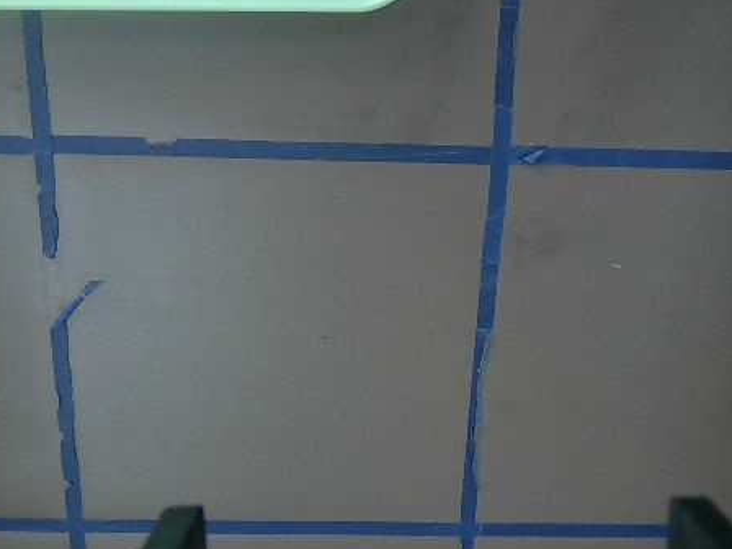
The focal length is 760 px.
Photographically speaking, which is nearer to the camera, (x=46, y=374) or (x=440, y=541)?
(x=46, y=374)

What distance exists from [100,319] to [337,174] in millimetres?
158

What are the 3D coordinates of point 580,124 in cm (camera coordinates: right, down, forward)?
(11.5, -8.0, 40.2)

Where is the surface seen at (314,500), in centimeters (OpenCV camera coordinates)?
(-3.2, 14.0, 47.5)

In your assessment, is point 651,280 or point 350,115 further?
point 651,280

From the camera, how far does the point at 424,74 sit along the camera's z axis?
1.284 feet

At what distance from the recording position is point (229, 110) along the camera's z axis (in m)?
0.395

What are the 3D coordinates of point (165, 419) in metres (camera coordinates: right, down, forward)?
(-0.118, 0.085, 0.454)

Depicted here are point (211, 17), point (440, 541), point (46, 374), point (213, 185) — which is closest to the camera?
point (211, 17)

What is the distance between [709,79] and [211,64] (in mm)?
262

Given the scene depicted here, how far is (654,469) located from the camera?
47.4 centimetres

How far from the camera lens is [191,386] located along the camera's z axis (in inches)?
17.61

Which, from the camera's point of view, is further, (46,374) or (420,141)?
(46,374)

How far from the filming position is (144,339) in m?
0.437

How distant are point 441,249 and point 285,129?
108mm

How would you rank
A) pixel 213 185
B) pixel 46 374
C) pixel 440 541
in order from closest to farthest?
1. pixel 213 185
2. pixel 46 374
3. pixel 440 541

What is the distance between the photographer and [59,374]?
0.443 m

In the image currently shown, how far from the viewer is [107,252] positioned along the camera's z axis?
419mm

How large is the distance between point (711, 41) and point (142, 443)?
391 millimetres

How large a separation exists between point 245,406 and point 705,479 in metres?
0.289

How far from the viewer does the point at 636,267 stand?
429 millimetres

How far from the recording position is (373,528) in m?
0.483

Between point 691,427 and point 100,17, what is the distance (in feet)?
1.343
